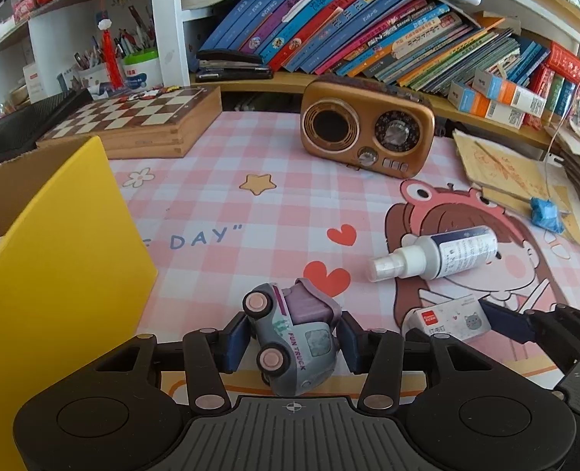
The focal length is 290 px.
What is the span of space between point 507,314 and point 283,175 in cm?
23.7

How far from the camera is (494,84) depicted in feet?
1.052

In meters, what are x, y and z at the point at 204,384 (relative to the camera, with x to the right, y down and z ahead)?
(-0.022, 0.038, 0.065)

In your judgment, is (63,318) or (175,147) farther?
(175,147)

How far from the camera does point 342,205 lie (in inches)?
10.20

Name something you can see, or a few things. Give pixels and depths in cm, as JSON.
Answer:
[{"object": "yellow box", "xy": [60, 275], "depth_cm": 10.0}, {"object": "brown retro radio", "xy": [368, 127], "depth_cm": 26.3}, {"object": "wooden chess box", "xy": [141, 117], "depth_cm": 30.4}]

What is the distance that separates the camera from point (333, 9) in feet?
1.141

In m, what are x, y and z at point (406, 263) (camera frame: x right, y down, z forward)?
(0.079, 0.019, 0.185)

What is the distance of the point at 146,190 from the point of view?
275mm

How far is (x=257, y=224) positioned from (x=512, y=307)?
0.231 meters

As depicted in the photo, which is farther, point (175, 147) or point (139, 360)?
point (175, 147)

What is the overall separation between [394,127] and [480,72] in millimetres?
288

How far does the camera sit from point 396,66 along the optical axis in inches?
16.02

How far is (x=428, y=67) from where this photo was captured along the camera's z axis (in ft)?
1.275

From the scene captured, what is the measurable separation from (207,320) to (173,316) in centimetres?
2.5

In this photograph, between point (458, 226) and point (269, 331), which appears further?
point (458, 226)

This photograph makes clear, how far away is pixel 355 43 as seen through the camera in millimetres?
383

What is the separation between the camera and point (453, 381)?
6.0cm
